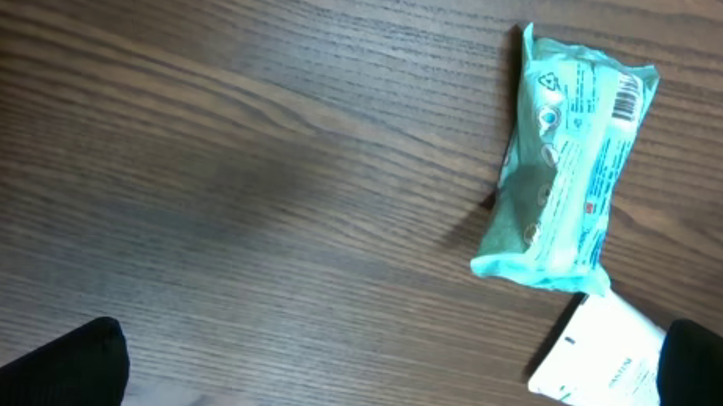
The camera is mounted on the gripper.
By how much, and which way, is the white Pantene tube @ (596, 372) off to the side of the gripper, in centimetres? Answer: right: 13.2 cm
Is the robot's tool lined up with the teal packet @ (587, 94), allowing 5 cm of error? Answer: no
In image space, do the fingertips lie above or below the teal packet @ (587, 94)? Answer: below
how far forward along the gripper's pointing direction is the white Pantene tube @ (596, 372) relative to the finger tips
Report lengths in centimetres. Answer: 15.6 cm
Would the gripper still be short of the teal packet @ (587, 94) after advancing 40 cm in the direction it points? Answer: no
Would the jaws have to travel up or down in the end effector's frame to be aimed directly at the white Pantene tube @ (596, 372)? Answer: down
